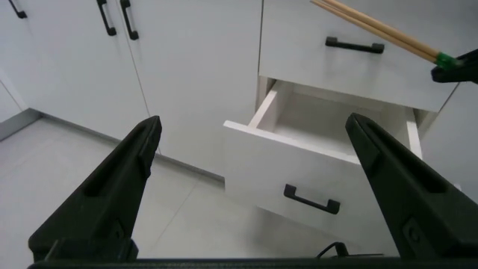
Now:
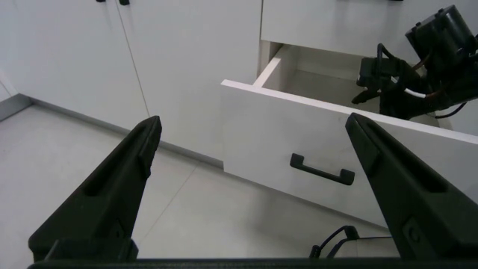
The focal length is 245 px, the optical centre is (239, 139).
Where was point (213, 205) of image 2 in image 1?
[215, 218]
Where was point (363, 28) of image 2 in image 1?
[350, 72]
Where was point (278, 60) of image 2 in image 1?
[275, 93]
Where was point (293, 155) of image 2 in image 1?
[287, 185]
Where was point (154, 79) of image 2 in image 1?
[160, 103]
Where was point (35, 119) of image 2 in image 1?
[44, 132]
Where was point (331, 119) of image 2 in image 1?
[321, 160]
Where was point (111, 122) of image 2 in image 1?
[118, 137]
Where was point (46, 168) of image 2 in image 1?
[57, 181]
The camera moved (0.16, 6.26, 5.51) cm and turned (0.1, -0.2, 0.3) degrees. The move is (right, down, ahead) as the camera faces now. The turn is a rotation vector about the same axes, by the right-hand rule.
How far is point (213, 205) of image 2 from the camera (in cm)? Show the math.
In image 1: (215, 218)
Lens distortion: small
Without the rotation = (215, 218) rotated by (-0.1, 0.2, -0.3) degrees = (216, 219)
Shift in y = 219 - 205 = 14 px
Pixels from centre = 219 - 139 = 80 px
Depth = (focal length * move down - pixels from centre * move ahead) / shift = (245 * 6.26 - 80 * 5.51) / 14 = (1533.7 - 440.8) / 14 = 1092.9 / 14 = 78.1 cm
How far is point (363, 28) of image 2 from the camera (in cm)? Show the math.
In image 1: (350, 72)
Lens distortion: small
Without the rotation = (350, 72) rotated by (-0.1, 0.2, -0.3) degrees = (351, 72)
Shift in y = 72 - 28 = 44 px
Pixels from centre = 72 - 139 = -67 px
Depth = (focal length * move down - pixels from centre * move ahead) / shift = (245 * 6.26 - (-67) * 5.51) / 44 = (1533.7 - (-369.17)) / 44 = 1902.87 / 44 = 43.2 cm
